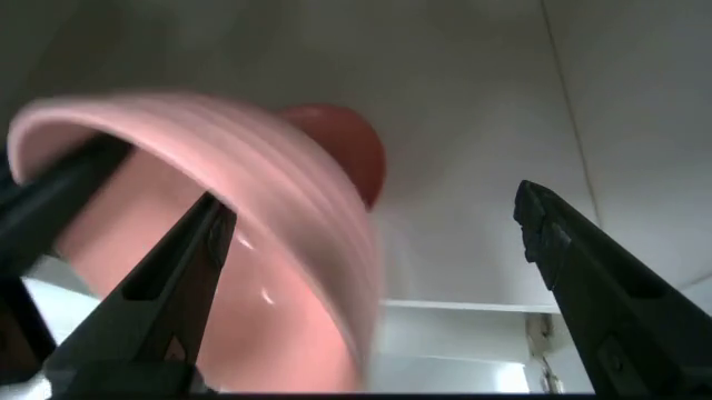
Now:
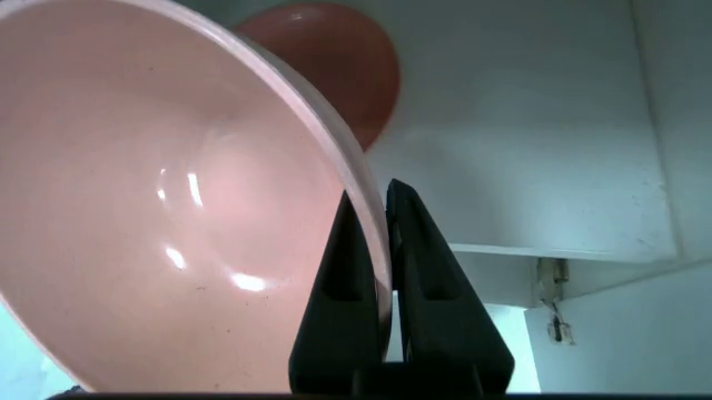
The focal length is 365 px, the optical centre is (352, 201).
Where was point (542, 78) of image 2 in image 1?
[502, 163]
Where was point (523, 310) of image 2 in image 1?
[522, 365]
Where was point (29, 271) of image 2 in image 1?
hidden
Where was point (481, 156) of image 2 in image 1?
[455, 227]
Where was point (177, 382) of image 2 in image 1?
out of view
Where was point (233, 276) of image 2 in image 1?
hidden
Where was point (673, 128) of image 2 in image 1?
[607, 204]
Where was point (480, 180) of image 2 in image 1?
[455, 248]
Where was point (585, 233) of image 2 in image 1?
[542, 292]
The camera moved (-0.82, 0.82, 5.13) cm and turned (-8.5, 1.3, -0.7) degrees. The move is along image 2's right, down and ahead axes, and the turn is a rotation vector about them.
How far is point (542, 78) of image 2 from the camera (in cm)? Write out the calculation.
In image 1: (502, 163)
Lens distortion: small
Without the rotation = (502, 163) rotated by (8.5, -1.3, 0.7) degrees = (497, 109)
Shift in x = 497 - 542 = -45 px
Pixels from centre = 497 - 352 = 145 px
Depth = (focal length * move right - pixels from centre * move ahead) / shift = (365 * (-0.82) - 145 * 5.13) / (-45) = (-299.3 - 743.85) / (-45) = -1043.15 / (-45) = 23.2 cm
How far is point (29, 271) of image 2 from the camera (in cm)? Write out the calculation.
In image 1: hidden, so can't triangulate
Depth: about 14.2 cm
